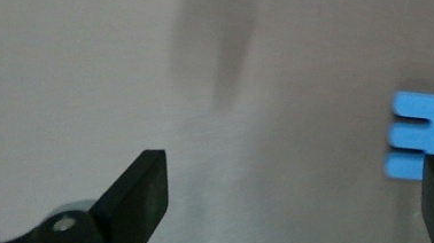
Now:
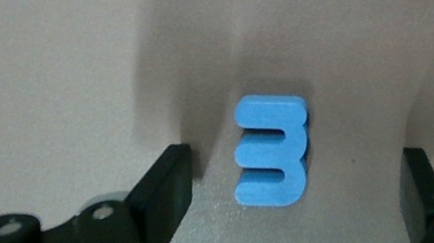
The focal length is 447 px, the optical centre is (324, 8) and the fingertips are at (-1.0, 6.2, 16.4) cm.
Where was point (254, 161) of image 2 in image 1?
[406, 142]
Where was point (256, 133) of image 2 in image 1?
[408, 120]
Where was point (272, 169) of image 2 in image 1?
[418, 150]
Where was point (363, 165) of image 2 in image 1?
out of view
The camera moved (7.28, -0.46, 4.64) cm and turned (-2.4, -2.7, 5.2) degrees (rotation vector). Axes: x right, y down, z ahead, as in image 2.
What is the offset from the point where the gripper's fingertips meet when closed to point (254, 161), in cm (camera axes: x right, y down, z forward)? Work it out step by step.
In image 1: (406, 142)
Lens distortion: small
Corrected for the turn = (406, 142) rotated by (2.4, 2.7, -5.2) degrees = (438, 114)
Parallax in x = 438 - 254 = 184 px
Pixels from centre = 438 - 324 = 114 px
Depth = (focal length * move right - pixels from centre * move ahead) / parallax = (447 * 7.28 - 114 * 4.64) / 184 = (3254.16 - 528.96) / 184 = 2725.2 / 184 = 14.8 cm
Right of the camera = (x - centre x) * depth / focal length = (254 - 324) * 14.8 / 447 = -2.3 cm
Down from the camera = (y - centre y) * depth / focal length = (161 - 8) * 14.8 / 447 = 5.1 cm
Offset = (right, down, depth) - fingertips = (-2.3, 5.1, 14.8) - (-1.0, 6.2, 16.4) = (-1.3, -1.1, -1.6) cm
If I closed now, would that point be between the fingertips? maybe
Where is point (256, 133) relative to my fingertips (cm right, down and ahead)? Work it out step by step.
In image 1: (408, 120)
Lens distortion: small
Corrected for the turn = (408, 120) rotated by (2.4, 2.7, -5.2) degrees = (438, 92)
Parallax in x = 438 - 256 = 182 px
Pixels from centre = 438 - 324 = 114 px
Depth = (focal length * move right - pixels from centre * move ahead) / parallax = (447 * 7.28 - 114 * 4.64) / 182 = (3254.16 - 528.96) / 182 = 2725.2 / 182 = 15.0 cm
Right of the camera = (x - centre x) * depth / focal length = (256 - 324) * 15.0 / 447 = -2.3 cm
Down from the camera = (y - centre y) * depth / focal length = (133 - 8) * 15.0 / 447 = 4.2 cm
Offset = (right, down, depth) - fingertips = (-2.3, 4.2, 15.0) - (-1.0, 6.2, 16.4) = (-1.3, -2.0, -1.4) cm
If I closed now, would that point be between the fingertips? no
